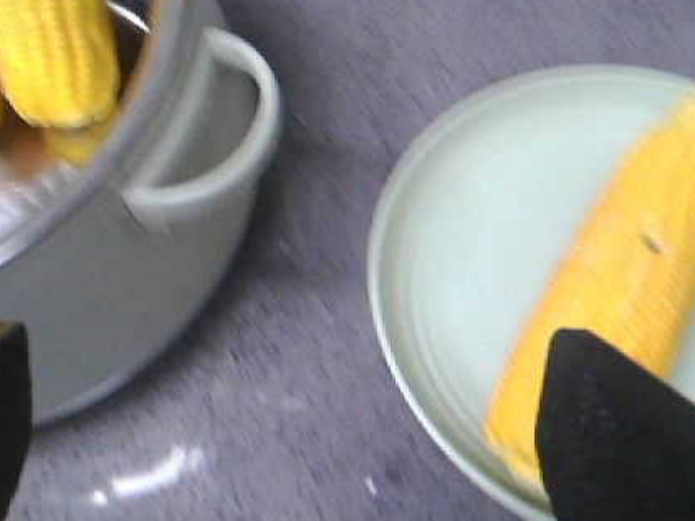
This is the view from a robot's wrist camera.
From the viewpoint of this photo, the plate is 37 centimetres away.
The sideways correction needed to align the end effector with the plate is 9 centimetres right.
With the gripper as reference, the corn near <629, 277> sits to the right.
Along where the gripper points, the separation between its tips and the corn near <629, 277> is 17 centimetres.
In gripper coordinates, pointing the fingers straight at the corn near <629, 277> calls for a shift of 12 centimetres right and 7 centimetres down.
